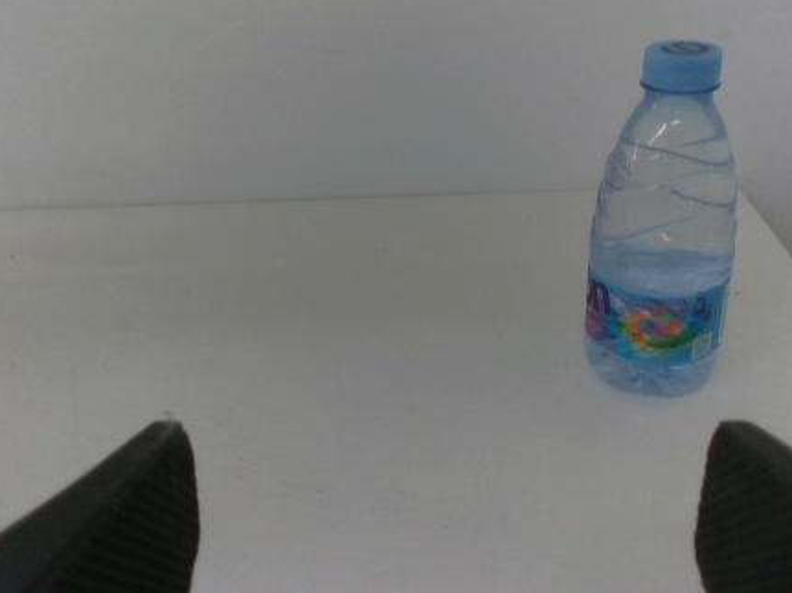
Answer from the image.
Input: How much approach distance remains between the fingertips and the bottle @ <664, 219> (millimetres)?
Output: 246 millimetres
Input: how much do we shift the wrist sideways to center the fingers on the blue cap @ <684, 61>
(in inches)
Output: 4.1 inches right
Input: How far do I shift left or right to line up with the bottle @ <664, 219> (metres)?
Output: 0.105 metres right
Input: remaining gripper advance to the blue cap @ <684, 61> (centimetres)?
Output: 23.9 centimetres
